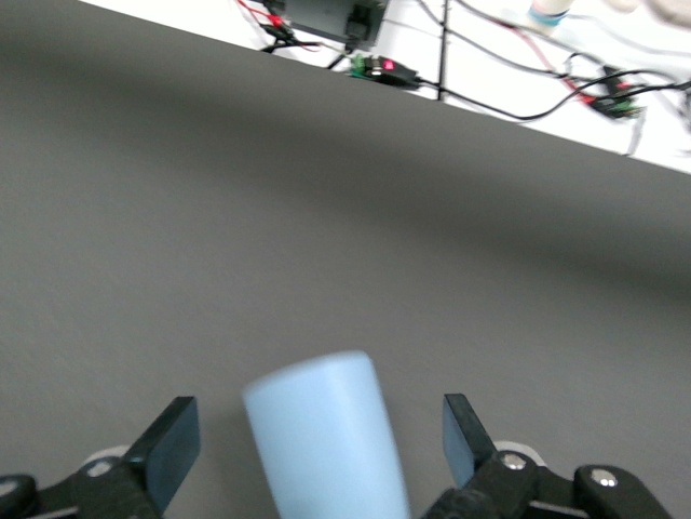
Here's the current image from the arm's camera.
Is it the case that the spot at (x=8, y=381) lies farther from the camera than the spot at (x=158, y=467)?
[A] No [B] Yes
[B] Yes
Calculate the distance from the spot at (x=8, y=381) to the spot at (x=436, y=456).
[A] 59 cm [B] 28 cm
[B] 28 cm
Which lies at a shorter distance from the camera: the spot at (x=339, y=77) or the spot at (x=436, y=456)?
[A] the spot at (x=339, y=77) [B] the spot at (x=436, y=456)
[B] the spot at (x=436, y=456)
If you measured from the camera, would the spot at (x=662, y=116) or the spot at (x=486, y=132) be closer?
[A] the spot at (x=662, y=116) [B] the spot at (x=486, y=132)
[B] the spot at (x=486, y=132)
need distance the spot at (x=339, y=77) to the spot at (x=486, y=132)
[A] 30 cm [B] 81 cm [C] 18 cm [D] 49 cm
[C] 18 cm
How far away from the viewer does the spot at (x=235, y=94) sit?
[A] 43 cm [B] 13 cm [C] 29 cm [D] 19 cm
[A] 43 cm
